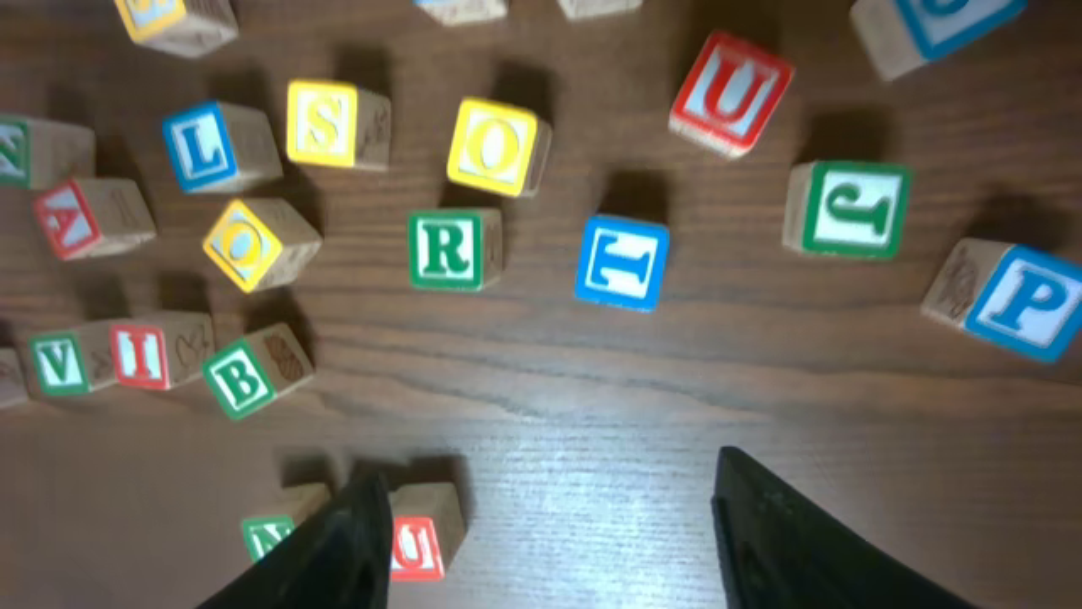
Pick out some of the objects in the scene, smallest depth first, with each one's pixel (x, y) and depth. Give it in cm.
wooden alphabet block: [1020, 298]; 17.3 cm
wooden alphabet block: [859, 210]; 17.9 cm
wooden alphabet block: [732, 88]; 18.0 cm
wooden alphabet block: [496, 148]; 20.0 cm
wooden alphabet block: [450, 249]; 21.1 cm
wooden alphabet block: [330, 124]; 21.2 cm
wooden alphabet block: [212, 146]; 22.5 cm
wooden alphabet block: [261, 244]; 22.9 cm
wooden alphabet block: [428, 533]; 23.7 cm
wooden alphabet block: [264, 366]; 24.3 cm
wooden alphabet block: [81, 217]; 24.5 cm
wooden alphabet block: [34, 153]; 24.7 cm
wooden alphabet block: [164, 351]; 25.0 cm
wooden alphabet block: [76, 361]; 26.2 cm

